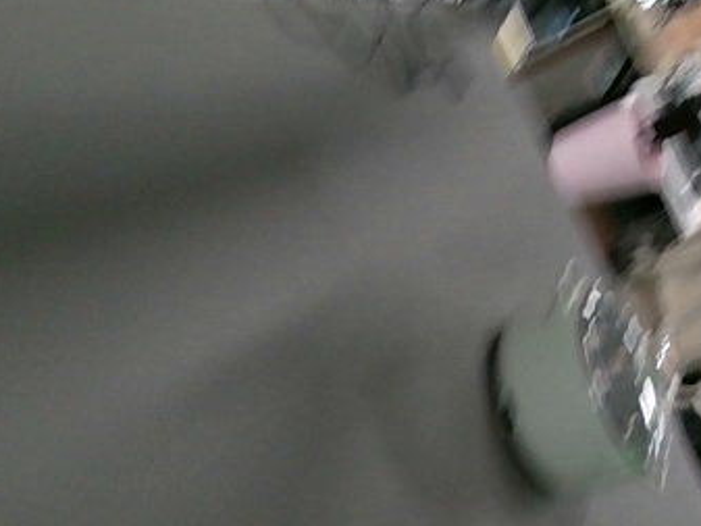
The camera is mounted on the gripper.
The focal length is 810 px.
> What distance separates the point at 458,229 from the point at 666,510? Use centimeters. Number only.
64.6
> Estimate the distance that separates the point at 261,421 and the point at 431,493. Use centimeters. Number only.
23.0
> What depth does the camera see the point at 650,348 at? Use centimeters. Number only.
98.4
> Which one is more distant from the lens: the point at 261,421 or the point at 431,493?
point at 431,493
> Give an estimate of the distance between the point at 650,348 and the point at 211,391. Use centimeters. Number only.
60.2
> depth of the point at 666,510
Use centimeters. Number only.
128.7
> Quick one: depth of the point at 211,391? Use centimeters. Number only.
63.0
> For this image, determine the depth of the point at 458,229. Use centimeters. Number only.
107.2
